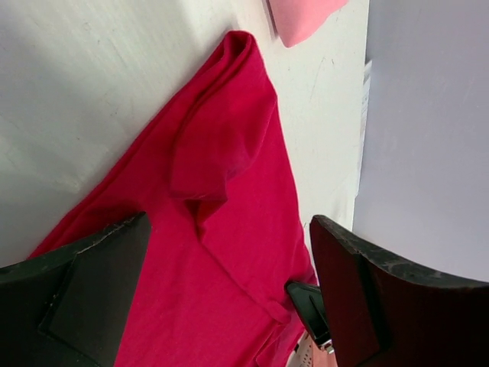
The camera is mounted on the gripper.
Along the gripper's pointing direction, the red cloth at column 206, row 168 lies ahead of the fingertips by 2.3cm.
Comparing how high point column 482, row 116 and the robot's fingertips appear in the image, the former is higher.
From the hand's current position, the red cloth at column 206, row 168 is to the left.
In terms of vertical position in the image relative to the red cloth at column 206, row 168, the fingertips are further down.
